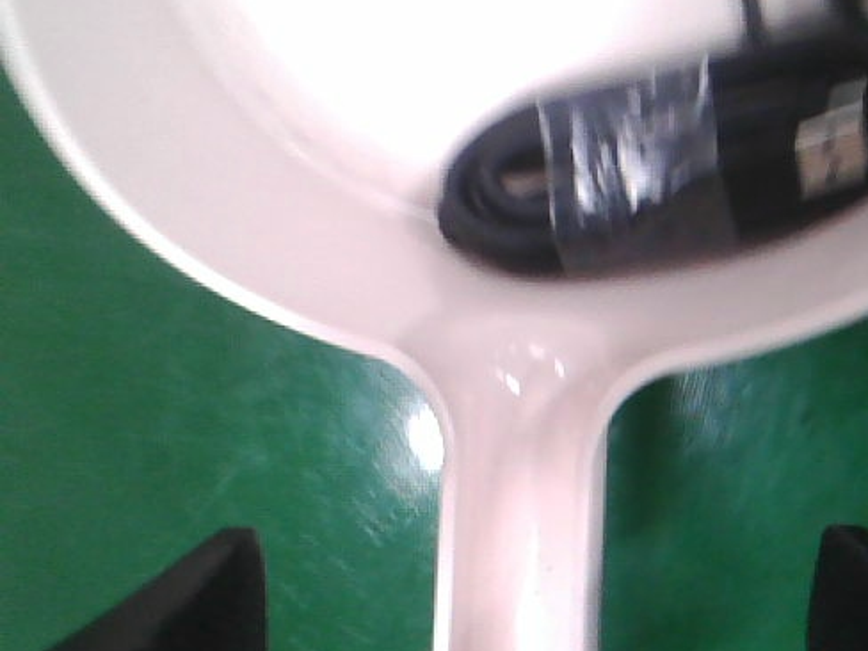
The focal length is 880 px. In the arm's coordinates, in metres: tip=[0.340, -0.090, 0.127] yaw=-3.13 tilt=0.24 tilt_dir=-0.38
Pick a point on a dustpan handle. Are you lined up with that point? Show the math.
Dustpan handle: at (518, 584)
Going straight down, the gripper lands at: (585, 487)
Gap right in the image ≈ -0.012 m
Gap up in the image ≈ -0.021 m
Image right, in the arm's axes = (cos(yaw), sin(yaw)) = (cos(-3.13), sin(-3.13)) = (-1.000, -0.012)
Image up, in the arm's axes = (-sin(yaw), cos(yaw)) = (0.012, -1.000)
Move = gap right × image right + gap up × image up = -0.012 × (-1.000, -0.012) + (-0.021) × (0.012, -1.000) = (0.012, 0.021) m
Target = tip + move = (0.340, -0.090) + (0.012, 0.021) = (0.352, -0.069) m
Distance to move = √(0.012² + 0.021²) = 0.024 m
Lined up (within 0.02 m)? 0.024 ≥ 0.02, so no
